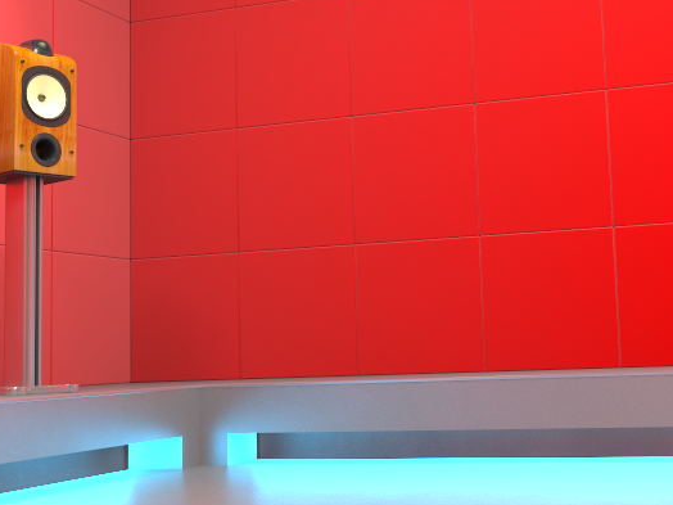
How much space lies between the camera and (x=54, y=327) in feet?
14.2

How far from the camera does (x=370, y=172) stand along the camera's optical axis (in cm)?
439

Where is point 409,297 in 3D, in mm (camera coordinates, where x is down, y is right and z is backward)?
(169, 274, -4285)

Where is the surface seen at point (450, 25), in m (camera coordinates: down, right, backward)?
(-0.87, 0.43, -4.29)

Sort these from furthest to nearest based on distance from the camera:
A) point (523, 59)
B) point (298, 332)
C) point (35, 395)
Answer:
point (298, 332)
point (523, 59)
point (35, 395)

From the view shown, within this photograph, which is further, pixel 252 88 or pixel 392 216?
pixel 252 88

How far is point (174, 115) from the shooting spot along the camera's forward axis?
15.6 feet

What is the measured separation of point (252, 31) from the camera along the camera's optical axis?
183 inches

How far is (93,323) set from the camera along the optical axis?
4.55 meters

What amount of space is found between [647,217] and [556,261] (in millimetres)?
363

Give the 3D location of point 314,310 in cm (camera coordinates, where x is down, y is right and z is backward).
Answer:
(22, -8, -444)

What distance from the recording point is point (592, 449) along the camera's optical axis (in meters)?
3.37

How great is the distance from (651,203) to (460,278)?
2.48 ft

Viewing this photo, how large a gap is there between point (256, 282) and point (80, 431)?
4.90 feet

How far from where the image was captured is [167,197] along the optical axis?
4.75 m

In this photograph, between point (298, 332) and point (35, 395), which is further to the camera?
point (298, 332)

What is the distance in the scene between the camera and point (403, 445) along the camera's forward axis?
3.62m

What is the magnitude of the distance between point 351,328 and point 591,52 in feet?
4.50

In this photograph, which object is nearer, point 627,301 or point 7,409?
point 7,409

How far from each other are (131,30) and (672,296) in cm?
251

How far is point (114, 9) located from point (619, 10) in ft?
6.83

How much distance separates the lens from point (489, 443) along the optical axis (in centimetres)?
350

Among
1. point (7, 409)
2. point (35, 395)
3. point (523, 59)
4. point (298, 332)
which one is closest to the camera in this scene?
point (7, 409)
